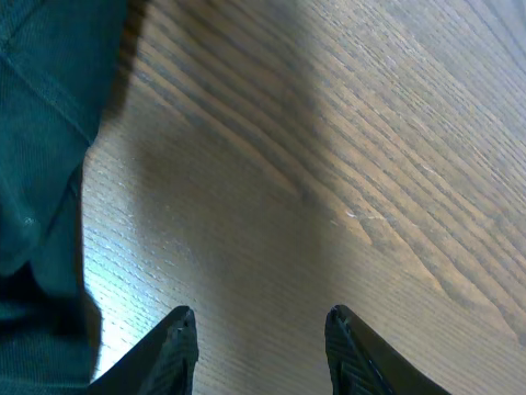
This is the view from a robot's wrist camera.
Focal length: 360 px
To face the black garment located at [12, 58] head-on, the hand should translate 0.09 meters left and 0.06 meters up.
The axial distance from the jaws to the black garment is 0.06 meters.
